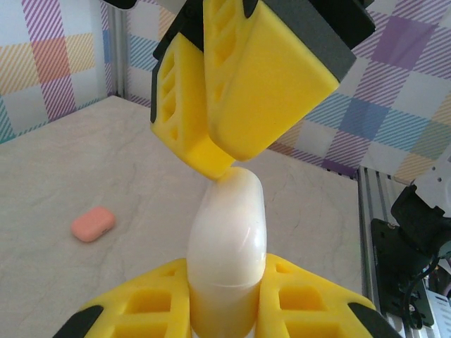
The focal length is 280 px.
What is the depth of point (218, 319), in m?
0.069
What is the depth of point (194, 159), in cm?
8.4
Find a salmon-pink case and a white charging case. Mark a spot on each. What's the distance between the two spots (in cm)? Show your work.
Salmon-pink case: pixel (93, 224), depth ≈ 40.3 cm
White charging case: pixel (229, 239), depth ≈ 6.5 cm
Difference in the image plane ≈ 20.0 cm
Depth difference = 40.3 − 6.5 = 33.8 cm
Straight-line distance = √(difference in the image plane² + depth difference²) = √(20.0² + 33.8²) = 39.3 cm
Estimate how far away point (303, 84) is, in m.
0.076
